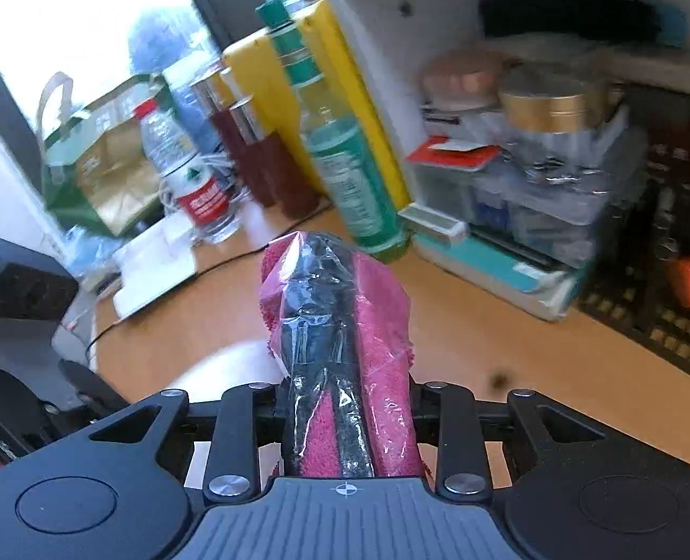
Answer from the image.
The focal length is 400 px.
[request] How far away from the viewer does the surface at (497, 349) sit?
[reply] The z-distance from the camera to the surface at (497, 349) is 236 mm.
[request] what's the real distance the surface at (497, 349) to the surface at (314, 376)
[reply] The surface at (497, 349) and the surface at (314, 376) are 175 mm apart.
[request] Which one's further back, the surface at (477, 412) or the surface at (644, 360)?
[reply] Between the surface at (477, 412) and the surface at (644, 360), the object deeper in the scene is the surface at (644, 360).
